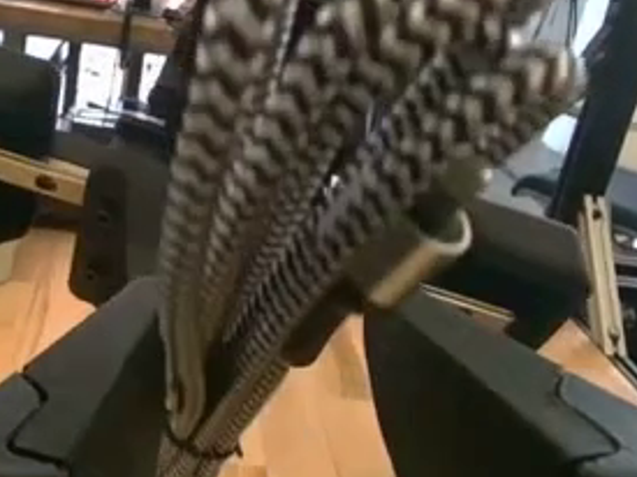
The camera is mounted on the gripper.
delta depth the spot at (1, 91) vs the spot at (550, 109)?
Estimated 111 millimeters.
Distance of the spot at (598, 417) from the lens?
Looks like 70 millimeters.
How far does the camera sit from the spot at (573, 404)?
73 millimeters from the camera.
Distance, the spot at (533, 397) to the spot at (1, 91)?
approx 154 millimeters
